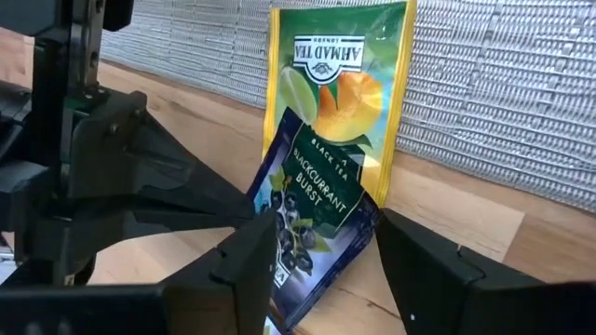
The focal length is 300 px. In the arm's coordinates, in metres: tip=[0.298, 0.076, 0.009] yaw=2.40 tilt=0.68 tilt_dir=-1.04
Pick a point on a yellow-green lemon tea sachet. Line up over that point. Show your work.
Yellow-green lemon tea sachet: pixel (340, 47)
Spot straight below the gripper: (349, 210)
Gap right in the picture ≈ -0.009 m
Gap up in the picture ≈ 0.063 m
Picture right, in the arm's axes = (cos(yaw), sin(yaw)) = (cos(2.40), sin(2.40)) = (-0.737, 0.675)
Picture up, in the arm's axes = (-sin(yaw), cos(yaw)) = (-0.675, -0.737)
Move = gap right * picture right + gap up * picture up = -0.009 * (-0.737, 0.675) + 0.063 * (-0.675, -0.737) = (-0.036, -0.053) m
New position = tip + move = (0.298, 0.076) + (-0.036, -0.053) = (0.262, 0.023) m
Length of the move = sqrt((-0.036)^2 + (-0.053)^2) = 0.064 m
Lined up before moving (within 0.02 m)? 0.064 >= 0.02, so no
